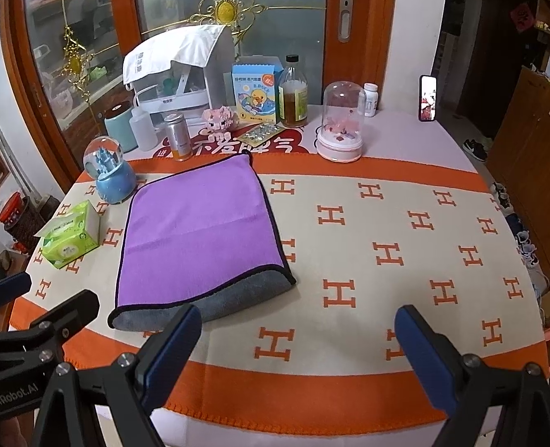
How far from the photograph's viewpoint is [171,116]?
518 mm

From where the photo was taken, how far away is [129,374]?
0.219 ft

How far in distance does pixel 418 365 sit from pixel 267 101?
26.32 inches

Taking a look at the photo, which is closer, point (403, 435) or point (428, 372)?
point (428, 372)

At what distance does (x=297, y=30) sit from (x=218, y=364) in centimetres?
86.0

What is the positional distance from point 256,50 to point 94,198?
65.0 cm

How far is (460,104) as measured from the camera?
239.7 centimetres

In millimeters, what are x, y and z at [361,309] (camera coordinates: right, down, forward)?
(120, 120, 326)

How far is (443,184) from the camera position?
485mm

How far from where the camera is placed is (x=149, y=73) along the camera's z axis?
0.535 m

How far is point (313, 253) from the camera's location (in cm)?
39.4

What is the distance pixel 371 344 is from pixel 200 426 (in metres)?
0.253

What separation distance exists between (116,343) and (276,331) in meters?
0.257

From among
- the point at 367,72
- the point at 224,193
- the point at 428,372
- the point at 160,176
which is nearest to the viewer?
the point at 428,372

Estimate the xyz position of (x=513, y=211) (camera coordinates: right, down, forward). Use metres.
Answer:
(1.764, -0.120, 1.255)

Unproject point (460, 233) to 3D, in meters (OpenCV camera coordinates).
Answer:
(0.357, 0.016, 0.394)

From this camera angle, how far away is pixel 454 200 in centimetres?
44.9

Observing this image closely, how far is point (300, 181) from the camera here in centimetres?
50.2

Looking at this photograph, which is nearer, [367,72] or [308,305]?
[308,305]

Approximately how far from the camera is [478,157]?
176.7 cm

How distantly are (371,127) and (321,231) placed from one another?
0.412m

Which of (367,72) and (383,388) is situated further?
(367,72)

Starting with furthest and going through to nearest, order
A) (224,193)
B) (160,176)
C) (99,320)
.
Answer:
1. (160,176)
2. (224,193)
3. (99,320)
